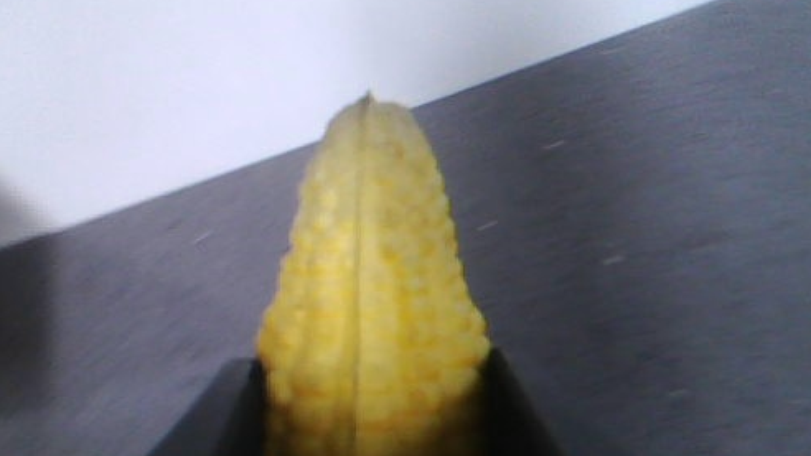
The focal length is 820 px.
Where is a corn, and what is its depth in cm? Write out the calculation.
Location: (371, 341)
Opposite edges: (262, 363), (480, 363)
Apparent span = 480 - 262 = 218 px
Actual span ≈ 3.0 cm
Distance from the camera = focal length × actual span / apparent span = 820 × 3.0 / 218 = 11.3 cm
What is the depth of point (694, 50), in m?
0.51
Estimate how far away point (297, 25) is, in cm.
49.3
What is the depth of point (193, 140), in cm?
57.5
